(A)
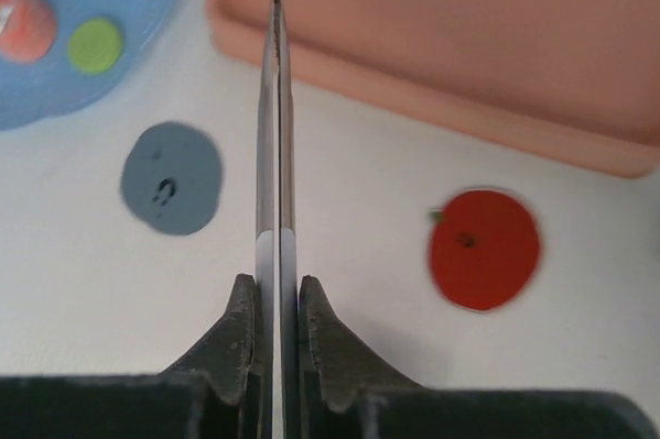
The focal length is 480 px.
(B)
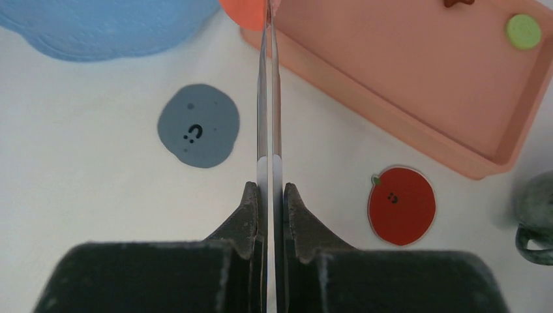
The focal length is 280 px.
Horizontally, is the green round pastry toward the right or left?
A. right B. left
A. right
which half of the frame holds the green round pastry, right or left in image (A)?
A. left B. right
A. left
